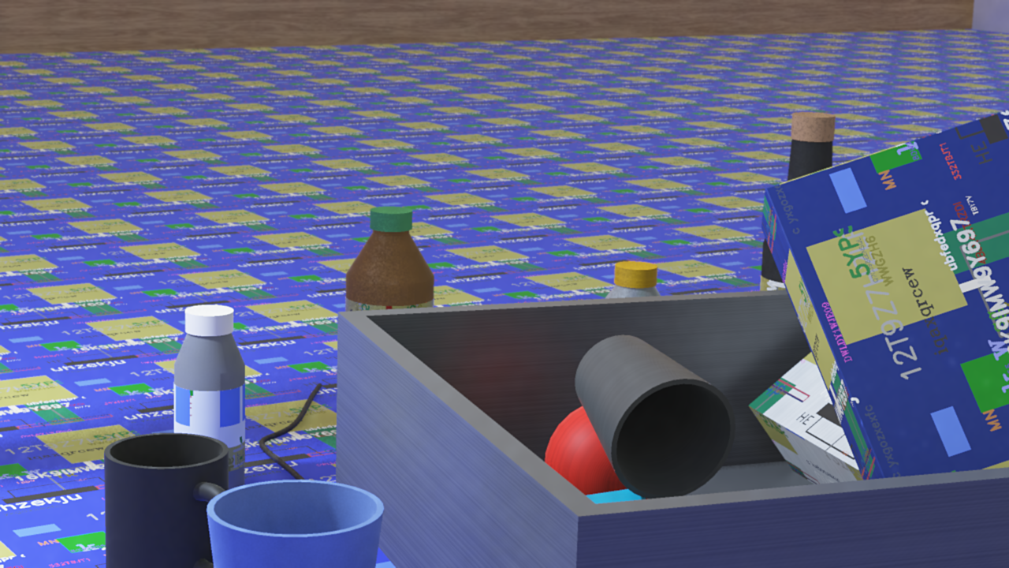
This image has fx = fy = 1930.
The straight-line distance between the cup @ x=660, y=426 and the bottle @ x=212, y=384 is 0.30 metres.
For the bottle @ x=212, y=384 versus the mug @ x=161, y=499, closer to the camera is the mug.
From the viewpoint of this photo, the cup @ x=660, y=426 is 1.08 metres away.
